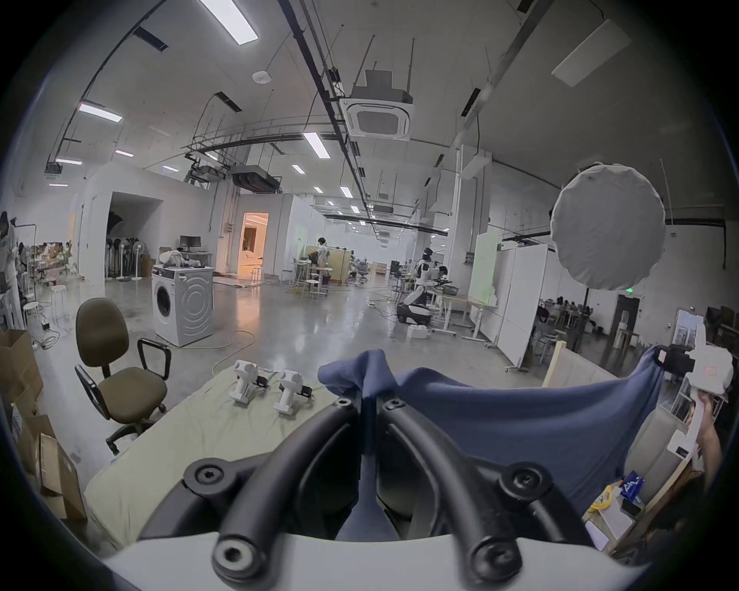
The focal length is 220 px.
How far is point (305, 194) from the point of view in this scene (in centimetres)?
699.2

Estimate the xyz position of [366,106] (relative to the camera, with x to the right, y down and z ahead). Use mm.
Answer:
(-37, -2581, 2239)

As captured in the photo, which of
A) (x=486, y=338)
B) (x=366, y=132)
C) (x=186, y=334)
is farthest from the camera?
(x=486, y=338)

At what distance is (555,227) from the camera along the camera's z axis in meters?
0.909

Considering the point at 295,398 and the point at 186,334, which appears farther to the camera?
the point at 186,334

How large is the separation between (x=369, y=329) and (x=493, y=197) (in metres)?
5.579

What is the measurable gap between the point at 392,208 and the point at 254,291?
209.09 inches

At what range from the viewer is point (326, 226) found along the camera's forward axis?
7305mm

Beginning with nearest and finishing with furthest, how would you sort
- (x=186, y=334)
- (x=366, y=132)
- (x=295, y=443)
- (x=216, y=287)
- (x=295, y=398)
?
(x=295, y=443)
(x=295, y=398)
(x=186, y=334)
(x=366, y=132)
(x=216, y=287)

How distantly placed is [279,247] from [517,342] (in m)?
6.823

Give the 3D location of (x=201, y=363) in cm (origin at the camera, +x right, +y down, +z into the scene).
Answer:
(-163.7, 64.9, 166.3)

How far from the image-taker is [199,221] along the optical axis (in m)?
5.518

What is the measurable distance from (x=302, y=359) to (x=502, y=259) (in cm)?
381.7

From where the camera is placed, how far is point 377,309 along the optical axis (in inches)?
204.97

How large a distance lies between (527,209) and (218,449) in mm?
8204

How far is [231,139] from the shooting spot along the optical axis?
5.038 meters

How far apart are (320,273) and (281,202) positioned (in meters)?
2.948

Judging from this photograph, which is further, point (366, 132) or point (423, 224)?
point (423, 224)

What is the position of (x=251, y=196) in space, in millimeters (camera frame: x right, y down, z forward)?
(-4135, -3521, 6425)

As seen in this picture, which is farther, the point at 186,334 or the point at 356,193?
the point at 356,193

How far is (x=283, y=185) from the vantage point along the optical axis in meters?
6.770

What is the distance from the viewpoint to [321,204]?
7.259m

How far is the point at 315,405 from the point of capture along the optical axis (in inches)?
35.46
